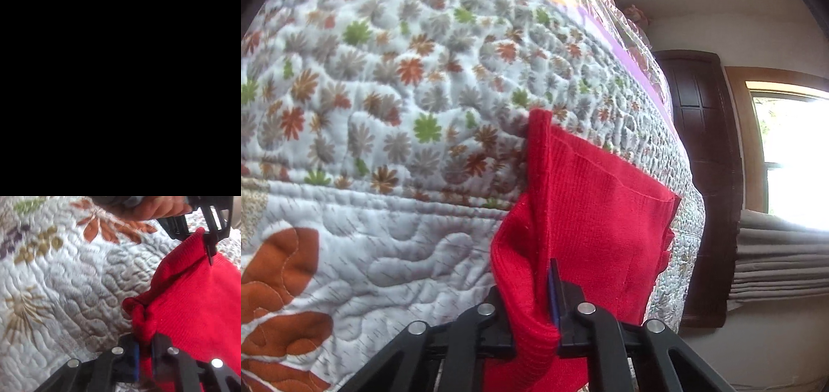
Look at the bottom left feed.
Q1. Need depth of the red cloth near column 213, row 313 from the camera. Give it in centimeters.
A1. 17.6

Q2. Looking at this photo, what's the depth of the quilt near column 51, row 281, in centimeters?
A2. 18.5

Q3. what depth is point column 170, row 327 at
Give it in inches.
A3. 6.2

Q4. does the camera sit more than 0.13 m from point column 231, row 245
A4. yep

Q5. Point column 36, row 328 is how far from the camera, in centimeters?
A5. 15.9

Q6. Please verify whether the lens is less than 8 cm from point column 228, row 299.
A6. nope

